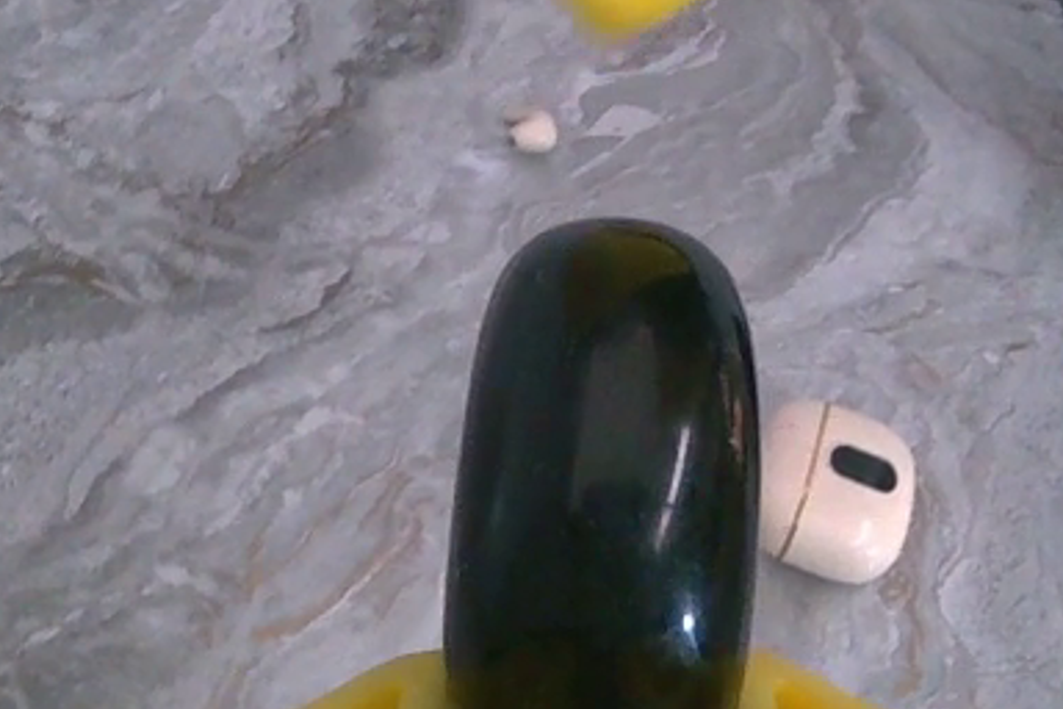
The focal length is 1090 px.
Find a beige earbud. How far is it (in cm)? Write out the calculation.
Location: (837, 474)
Edges: (821, 575), (848, 411)
Span in pixels = √((848 - 821)² + (575 - 411)²) = 166 px
Real span ≈ 4.8 cm
Distance = focal length × real span / span in pixels = 1090 × 4.8 / 166 = 31.5 cm
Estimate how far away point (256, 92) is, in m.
0.427
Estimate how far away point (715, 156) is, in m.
0.442
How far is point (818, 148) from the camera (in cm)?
45.6
